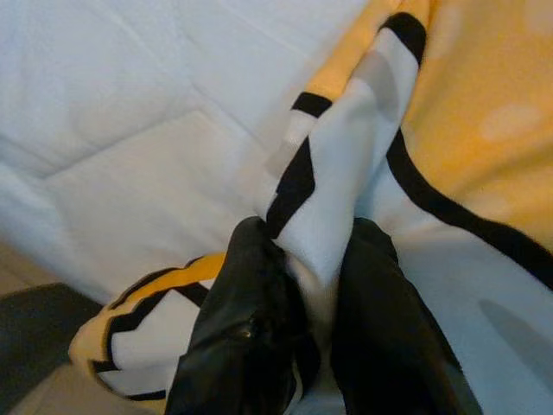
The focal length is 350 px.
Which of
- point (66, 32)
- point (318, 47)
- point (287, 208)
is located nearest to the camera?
point (287, 208)

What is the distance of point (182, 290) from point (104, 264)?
0.178 feet

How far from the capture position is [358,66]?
86mm

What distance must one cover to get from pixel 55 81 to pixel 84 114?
0.017 metres

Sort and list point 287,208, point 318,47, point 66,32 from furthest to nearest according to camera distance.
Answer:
point 66,32
point 318,47
point 287,208

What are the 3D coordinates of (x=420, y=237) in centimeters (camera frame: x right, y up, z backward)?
(3.6, -0.8, -8.8)

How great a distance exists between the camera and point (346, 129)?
0.077m

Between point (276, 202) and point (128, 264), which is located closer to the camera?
point (276, 202)

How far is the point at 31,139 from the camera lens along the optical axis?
13.0cm

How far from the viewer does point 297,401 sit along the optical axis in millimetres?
72

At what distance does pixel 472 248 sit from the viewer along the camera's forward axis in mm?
83

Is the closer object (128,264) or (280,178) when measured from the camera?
(280,178)

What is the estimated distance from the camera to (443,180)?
0.086m

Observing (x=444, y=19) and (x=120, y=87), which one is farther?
(x=120, y=87)

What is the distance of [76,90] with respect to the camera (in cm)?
12.3

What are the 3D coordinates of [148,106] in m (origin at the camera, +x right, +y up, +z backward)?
(-0.043, 0.032, -0.115)

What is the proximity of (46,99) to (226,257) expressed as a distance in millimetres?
103

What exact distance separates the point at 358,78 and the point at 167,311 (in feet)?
0.281

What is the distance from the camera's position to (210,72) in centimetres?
10.9

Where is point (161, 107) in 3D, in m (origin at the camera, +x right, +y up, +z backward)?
(-0.038, 0.032, -0.114)

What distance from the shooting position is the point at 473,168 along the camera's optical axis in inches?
3.31

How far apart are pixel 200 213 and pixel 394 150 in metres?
0.066

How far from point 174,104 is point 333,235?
0.073 meters
